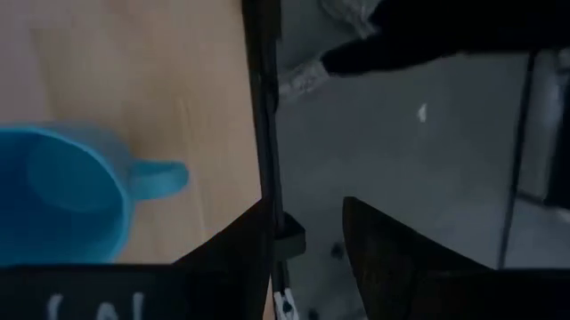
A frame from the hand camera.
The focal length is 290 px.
Were the handle exchanged with an item placed at the very middle of the picture, in which direction, left or right, would the item be carried? left
In the camera's view, would moving the gripper a little to the right bring it sideways nearer to the handle? no
To get the blue mug centred in the shot as soon as possible, should the camera turn left or right? left
